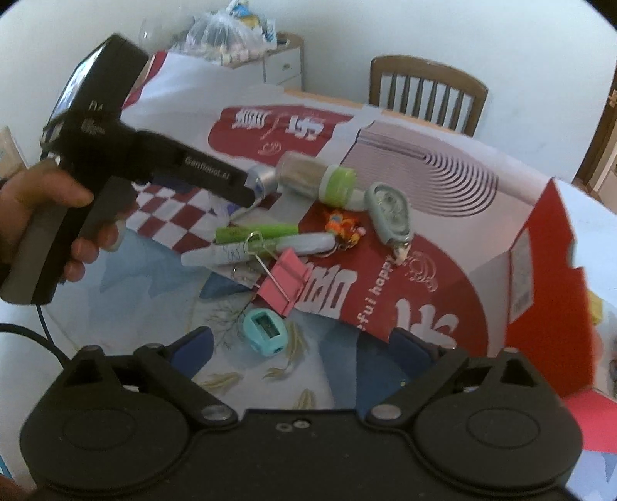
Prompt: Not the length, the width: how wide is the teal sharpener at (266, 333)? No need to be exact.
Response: 0.03 meters

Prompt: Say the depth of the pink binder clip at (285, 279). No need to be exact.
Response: 0.23 meters

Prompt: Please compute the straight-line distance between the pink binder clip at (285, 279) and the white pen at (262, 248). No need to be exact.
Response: 0.04 meters

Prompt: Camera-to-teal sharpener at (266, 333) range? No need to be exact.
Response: 0.21 meters

